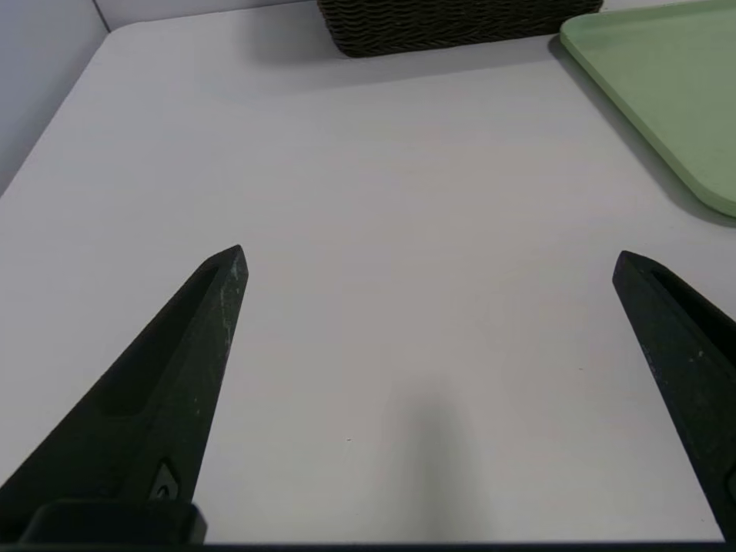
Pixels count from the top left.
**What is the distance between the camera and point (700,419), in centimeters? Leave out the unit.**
8.6

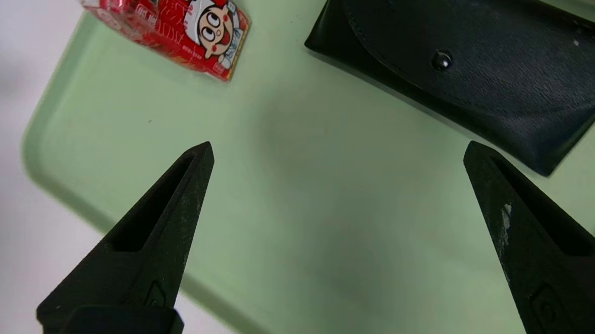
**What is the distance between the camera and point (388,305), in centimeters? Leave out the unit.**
19.7

